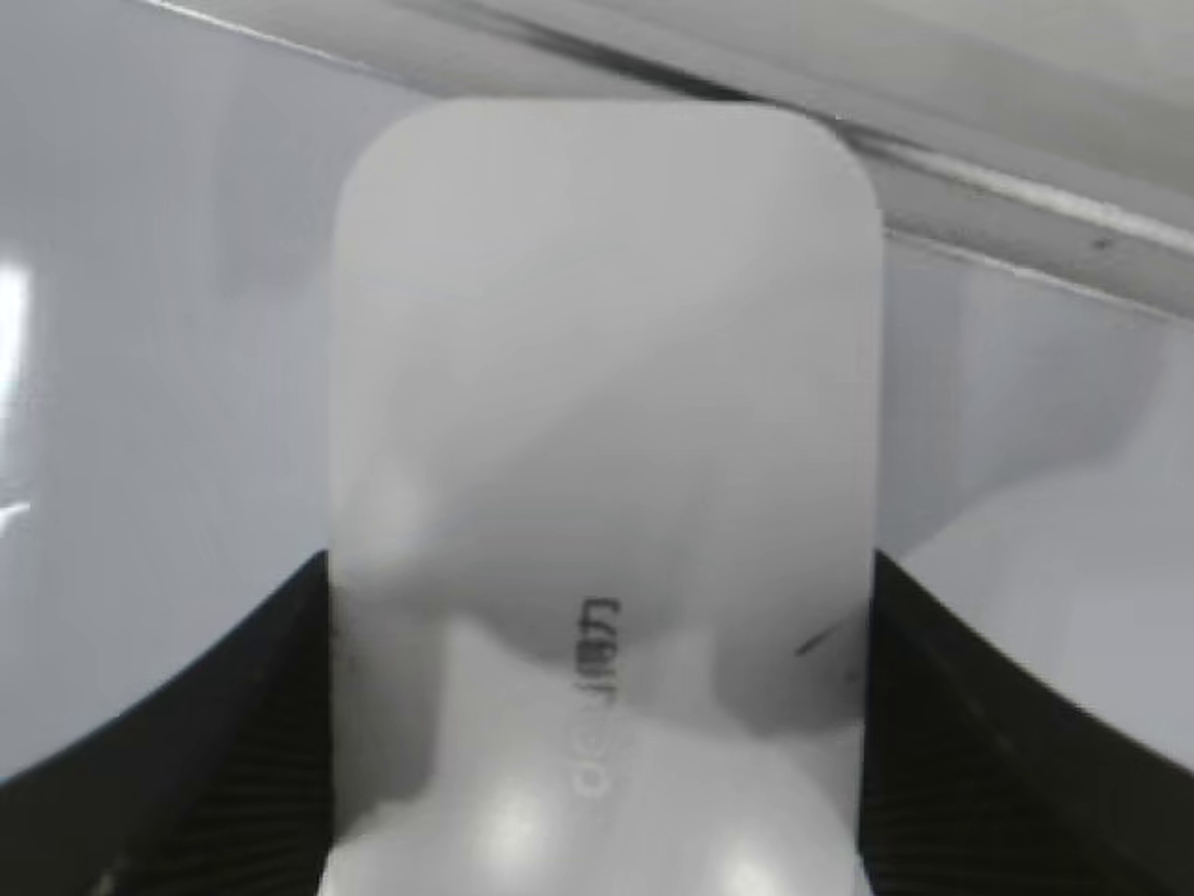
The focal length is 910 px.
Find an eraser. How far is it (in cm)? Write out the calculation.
Pixel: (601, 486)
Endpoints: (333, 495), (876, 506)
Size in pixels = √((876 - 333)² + (506 - 495)²) = 543 px
Actual size ≈ 5.9 cm
Depth = focal length × actual size / size in pixels = 910 × 5.9 / 543 = 9.9 cm
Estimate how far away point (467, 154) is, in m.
0.10
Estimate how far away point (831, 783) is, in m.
0.10
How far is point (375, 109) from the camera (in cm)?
13.1
